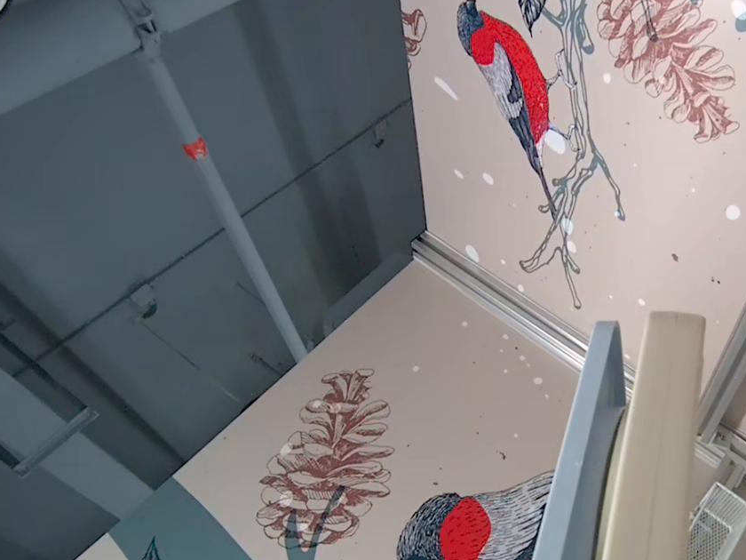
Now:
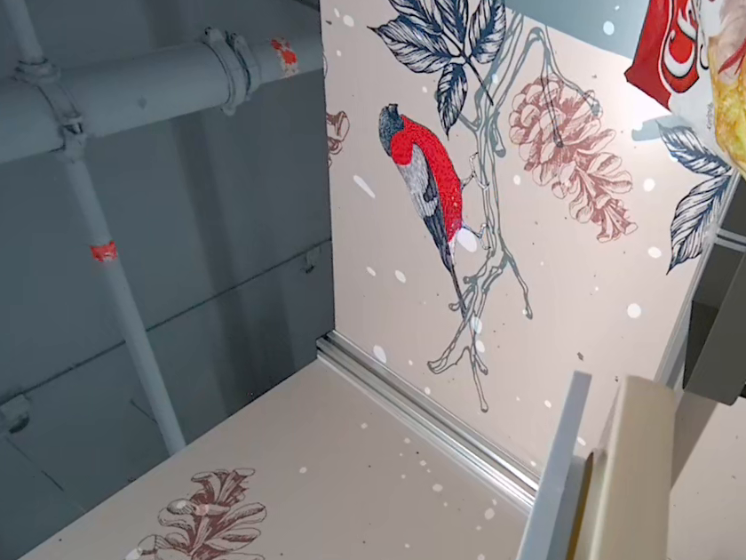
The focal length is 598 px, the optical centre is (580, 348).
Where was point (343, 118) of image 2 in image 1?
[419, 17]
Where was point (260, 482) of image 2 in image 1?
[380, 381]
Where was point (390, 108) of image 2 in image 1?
[468, 3]
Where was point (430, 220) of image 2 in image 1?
[515, 121]
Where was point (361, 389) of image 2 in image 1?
[457, 288]
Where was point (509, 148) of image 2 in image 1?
[597, 43]
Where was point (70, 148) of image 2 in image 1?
[148, 48]
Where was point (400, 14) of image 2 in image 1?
out of view
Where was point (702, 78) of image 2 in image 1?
out of view
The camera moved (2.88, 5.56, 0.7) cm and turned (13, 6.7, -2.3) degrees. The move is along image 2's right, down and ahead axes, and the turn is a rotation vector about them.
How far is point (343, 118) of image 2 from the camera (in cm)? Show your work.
Same point in image 1: (419, 17)
Lens distortion: small, but non-square pixels can throw off triangulation
Depth by eye ≈ 72.2 cm
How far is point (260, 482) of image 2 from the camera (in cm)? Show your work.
Same point in image 1: (380, 381)
Lens distortion: small, but non-square pixels can throw off triangulation
Depth by eye ≈ 77.1 cm
